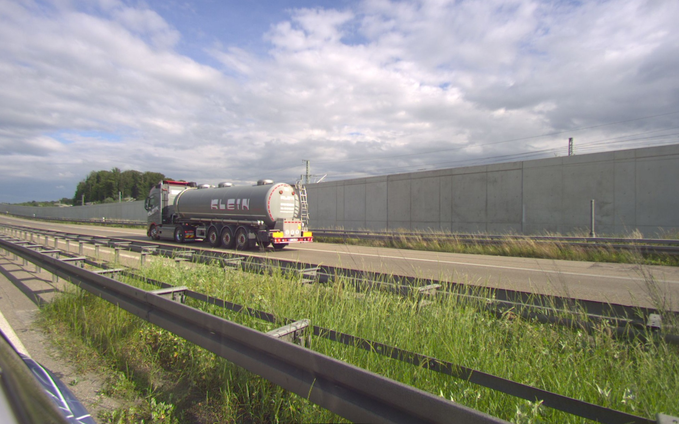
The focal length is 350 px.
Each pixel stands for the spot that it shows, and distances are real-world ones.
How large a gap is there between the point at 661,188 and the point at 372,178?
17.8m

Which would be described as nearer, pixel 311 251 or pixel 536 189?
pixel 311 251

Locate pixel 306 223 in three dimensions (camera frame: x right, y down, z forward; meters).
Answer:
(-1.15, 0.50, 14.75)

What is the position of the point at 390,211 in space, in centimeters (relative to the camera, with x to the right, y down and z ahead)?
(455, 2, 2842)

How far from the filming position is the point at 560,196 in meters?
20.8

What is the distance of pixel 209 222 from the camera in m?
20.1

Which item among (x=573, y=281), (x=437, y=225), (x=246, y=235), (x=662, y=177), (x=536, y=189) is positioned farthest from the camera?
(x=437, y=225)

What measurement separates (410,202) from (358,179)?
551cm

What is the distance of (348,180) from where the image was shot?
31461mm

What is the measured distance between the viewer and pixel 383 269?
1079 centimetres

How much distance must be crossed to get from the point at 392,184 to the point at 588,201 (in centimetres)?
1290

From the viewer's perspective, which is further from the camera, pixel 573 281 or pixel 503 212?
pixel 503 212

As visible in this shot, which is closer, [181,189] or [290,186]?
[290,186]

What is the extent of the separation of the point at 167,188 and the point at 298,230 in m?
10.9

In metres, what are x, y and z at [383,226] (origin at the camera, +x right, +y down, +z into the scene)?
(4.06, 1.25, 28.78)

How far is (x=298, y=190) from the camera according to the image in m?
14.7

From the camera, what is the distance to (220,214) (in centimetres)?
1864

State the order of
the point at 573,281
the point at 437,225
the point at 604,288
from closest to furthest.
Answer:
1. the point at 604,288
2. the point at 573,281
3. the point at 437,225

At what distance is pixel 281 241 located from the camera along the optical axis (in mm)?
15045

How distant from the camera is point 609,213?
19.2 meters

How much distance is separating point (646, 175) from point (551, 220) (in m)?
4.83

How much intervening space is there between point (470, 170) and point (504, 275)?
51.9 feet

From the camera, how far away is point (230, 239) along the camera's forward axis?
20.3m
